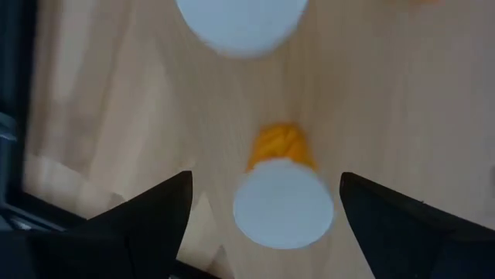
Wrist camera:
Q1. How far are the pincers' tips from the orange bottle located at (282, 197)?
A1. 7 mm.

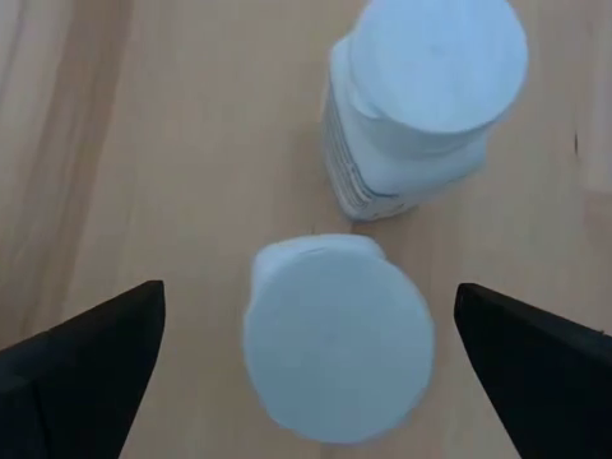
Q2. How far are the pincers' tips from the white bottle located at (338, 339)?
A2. 27 mm.

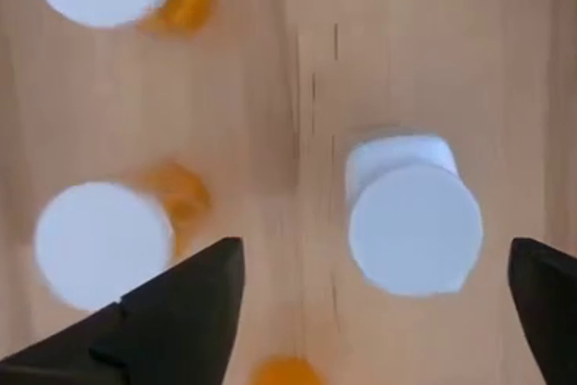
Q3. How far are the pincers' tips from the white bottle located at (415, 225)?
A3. 36 mm.

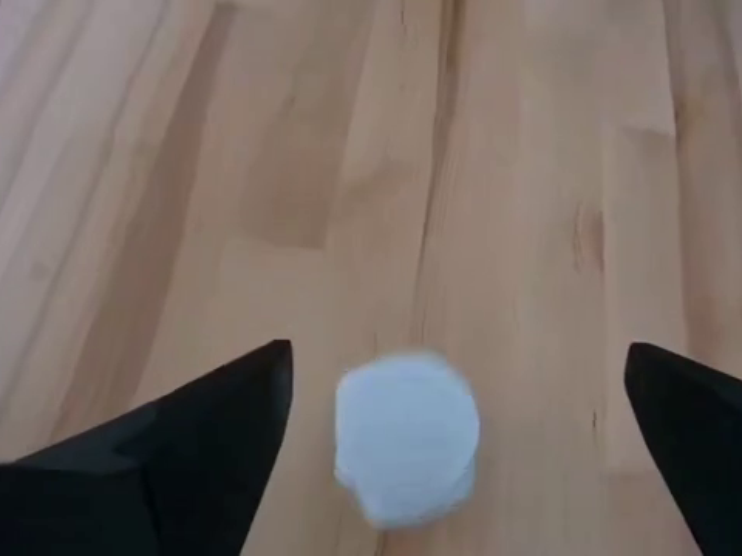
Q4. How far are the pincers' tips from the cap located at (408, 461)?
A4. 38 mm.

